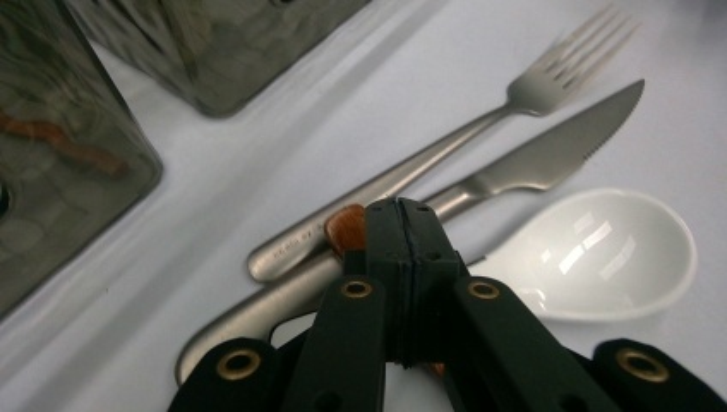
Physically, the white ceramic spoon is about 7cm in length.
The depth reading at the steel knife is 16cm.
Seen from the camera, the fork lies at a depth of 17cm.
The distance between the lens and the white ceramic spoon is 13cm.
